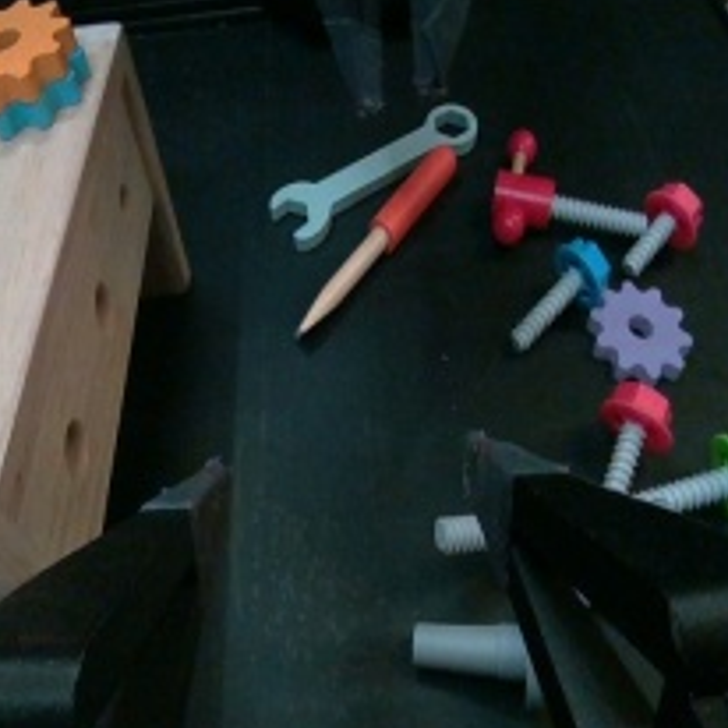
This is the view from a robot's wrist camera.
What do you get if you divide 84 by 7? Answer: It's 12.
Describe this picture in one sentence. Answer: Toy tools, colorful bolts and gears lie on a dark surface beside a wooden piece with holes, with dark gripper fingers reaching in from the bottom.
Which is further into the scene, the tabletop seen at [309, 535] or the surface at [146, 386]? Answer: the surface at [146, 386]
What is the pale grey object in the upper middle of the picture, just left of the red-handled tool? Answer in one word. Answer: Wrench
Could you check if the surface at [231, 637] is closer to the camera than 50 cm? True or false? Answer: true
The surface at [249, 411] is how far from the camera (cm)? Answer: around 27.3 cm
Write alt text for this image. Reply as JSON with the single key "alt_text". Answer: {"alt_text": "Toy workshop pieces scattered on a dark surface, seen from between black gripper fingers"}
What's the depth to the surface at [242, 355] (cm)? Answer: around 28.9 cm
